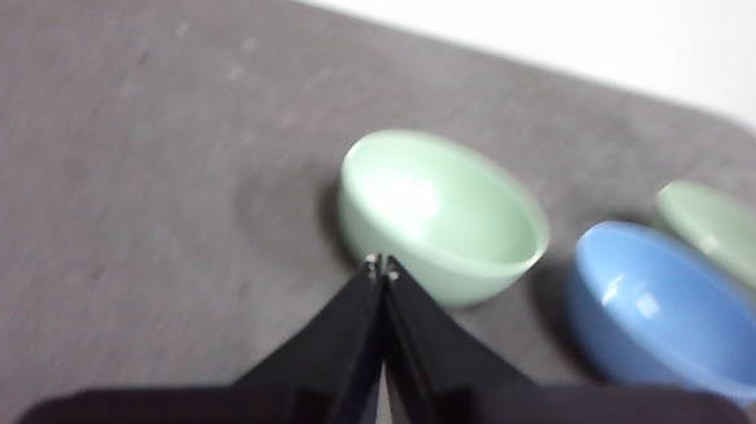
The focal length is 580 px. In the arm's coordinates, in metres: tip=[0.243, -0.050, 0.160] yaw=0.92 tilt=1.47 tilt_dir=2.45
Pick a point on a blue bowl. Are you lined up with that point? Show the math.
Blue bowl: pixel (656, 318)
Spot straight below the gripper: below the picture
Error right in the picture ≈ 0.259 m
Error up in the picture ≈ 0.218 m
Picture right, in the arm's axes = (cos(yaw), sin(yaw)) = (cos(0.92), sin(0.92)) = (0.606, 0.796)
Picture up, in the arm's axes = (-sin(yaw), cos(yaw)) = (-0.796, 0.606)
Move = error right * picture right + error up * picture up = 0.259 * (0.606, 0.796) + 0.218 * (-0.796, 0.606) = (-0.017, 0.338) m
New position = tip + move = (0.243, -0.050) + (-0.017, 0.338) = (0.226, 0.288) m
Length of the move = sqrt((-0.017)^2 + 0.338^2) = 0.338 m
Lined up (within 0.02 m)? 0.338 >= 0.02, so no
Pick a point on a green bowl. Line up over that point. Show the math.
Green bowl: pixel (425, 202)
Spot straight below the gripper: below the picture
Error right in the picture ≈ 0.076 m
Error up in the picture ≈ 0.260 m
Picture right, in the arm's axes = (cos(yaw), sin(yaw)) = (cos(0.92), sin(0.92)) = (0.606, 0.796)
Picture up, in the arm's axes = (-sin(yaw), cos(yaw)) = (-0.796, 0.606)
Move = error right * picture right + error up * picture up = 0.076 * (0.606, 0.796) + 0.260 * (-0.796, 0.606) = (-0.161, 0.218) m
New position = tip + move = (0.243, -0.050) + (-0.161, 0.218) = (0.082, 0.168) m
Length of the move = sqrt((-0.161)^2 + 0.218^2) = 0.271 m
Lined up before moving (within 0.02 m)? 0.271 >= 0.02, so no
